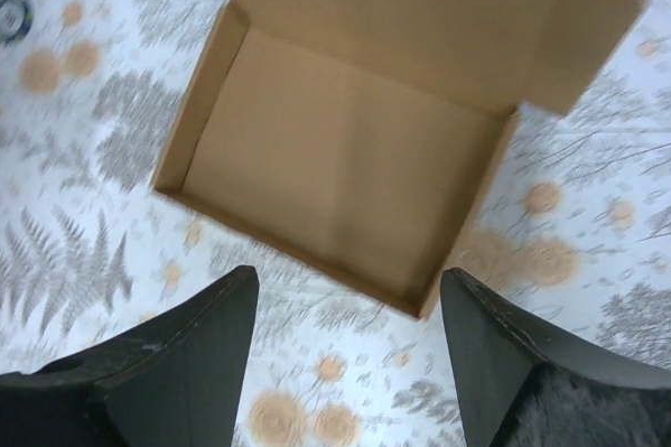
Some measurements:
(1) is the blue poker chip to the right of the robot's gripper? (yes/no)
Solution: No.
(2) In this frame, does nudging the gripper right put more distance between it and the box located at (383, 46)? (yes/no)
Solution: No.
